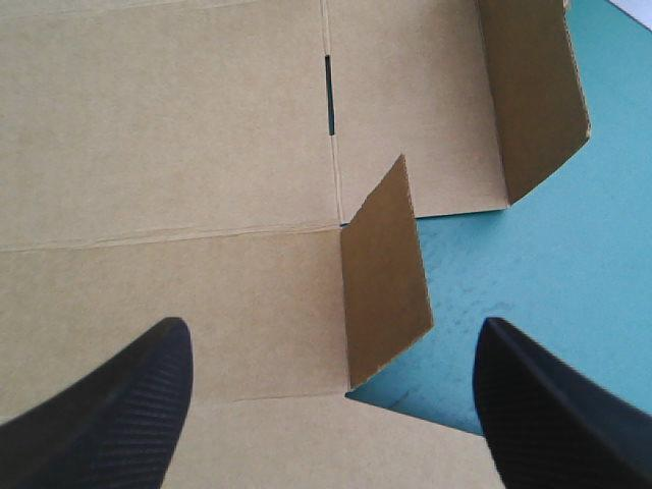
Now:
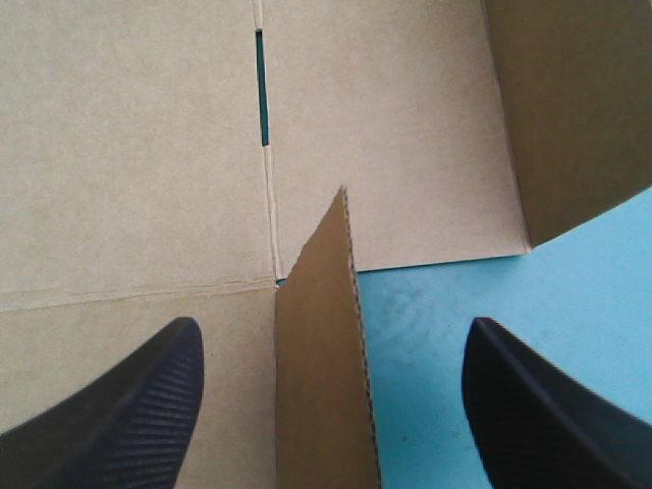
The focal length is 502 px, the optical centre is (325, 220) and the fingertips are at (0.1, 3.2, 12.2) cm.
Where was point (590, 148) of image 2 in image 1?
[543, 136]
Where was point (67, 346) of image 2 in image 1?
[202, 264]
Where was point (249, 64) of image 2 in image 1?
[320, 79]
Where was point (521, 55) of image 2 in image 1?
[507, 79]
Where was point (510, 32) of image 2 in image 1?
[501, 63]
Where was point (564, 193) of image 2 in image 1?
[530, 168]
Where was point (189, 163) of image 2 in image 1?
[280, 146]
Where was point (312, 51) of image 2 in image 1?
[365, 71]
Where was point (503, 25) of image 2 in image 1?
[497, 60]
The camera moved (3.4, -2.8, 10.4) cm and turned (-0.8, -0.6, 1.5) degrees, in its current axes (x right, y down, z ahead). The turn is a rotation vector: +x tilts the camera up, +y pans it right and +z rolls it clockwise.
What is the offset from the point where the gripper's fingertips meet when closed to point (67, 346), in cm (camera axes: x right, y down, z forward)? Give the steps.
Same point in image 1: (202, 264)
Lens distortion: small
Corrected for the turn = (202, 264) rotated by (0.8, 0.6, -1.5) degrees = (209, 260)
Parallax in x = 209 − 67 = 142 px
Pixels from centre = 209 − 325 = -116 px
Depth = (focal length × move right − pixels from centre × move ahead) / parallax = (502 × 3.4 − (-116) × 10.4) / 142 = (1706.8 − (-1206.4)) / 142 = 2913.2 / 142 = 20.5 cm
Right of the camera ≈ -10.3 cm
Down from the camera ≈ 5.1 cm
From the fingertips = (right, down, depth) − fingertips = (-10.3, 5.1, 20.5) − (0.1, 3.2, 12.2) = (-10.4, 1.9, 8.3) cm
Between the fingers? no
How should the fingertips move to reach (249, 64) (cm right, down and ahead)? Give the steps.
Same point in image 1: (320, 79)
Lens distortion: small
Corrected for the turn = (320, 79) rotated by (0.8, 0.6, -1.5) degrees = (321, 72)
Parallax in x = 321 − 249 = 72 px
Pixels from centre = 321 − 325 = -4 px
Depth = (focal length × move right − pixels from centre × move ahead) / parallax = (502 × 3.4 − (-4) × 10.4) / 72 = (1706.8 − (-41.6)) / 72 = 1748.4 / 72 = 24.3 cm
Right of the camera = (x − centre x) × depth / focal length = (249 − 325) × 24.3 / 502 = -3.7 cm
Down from the camera = (y − centre y) × depth / focal length = (64 − 220) × 24.3 / 502 = -7.6 cm
From the fingertips = (right, down, depth) − fingertips = (-3.7, -7.6, 24.3) − (0.1, 3.2, 12.2) = (-3.8, -10.8, 12.1) cm
Between the fingers? no
